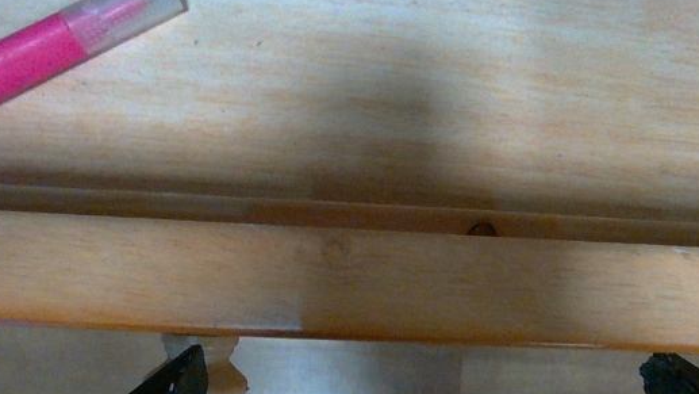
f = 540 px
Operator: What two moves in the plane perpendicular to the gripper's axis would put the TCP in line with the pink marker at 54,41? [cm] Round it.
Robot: Move 11 centimeters to the left and 4 centimeters up.
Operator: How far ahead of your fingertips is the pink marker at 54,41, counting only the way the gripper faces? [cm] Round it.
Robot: Approximately 11 centimeters.
